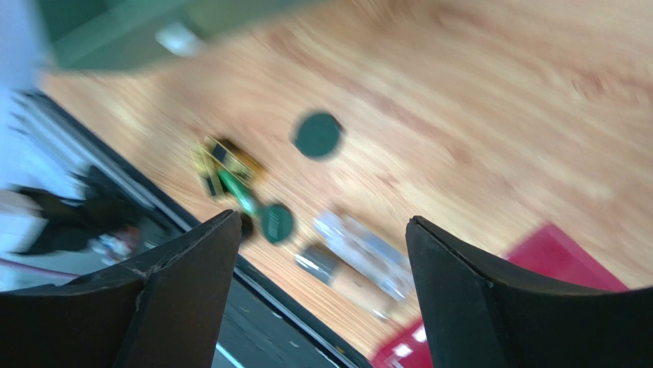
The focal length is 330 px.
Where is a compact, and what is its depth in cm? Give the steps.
Position in the image: (317, 135)
Edges: (307, 156), (329, 114)
Span in pixels = √((329 − 307)² + (156 − 114)²) = 47 px
Physical span ≈ 5.4 cm
Distance from the camera = focal length × physical span ÷ span in pixels = 330 × 5.4 ÷ 47 = 37.9 cm
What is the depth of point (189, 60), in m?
0.42
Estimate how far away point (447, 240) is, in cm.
10.7
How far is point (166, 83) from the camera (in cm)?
44.5
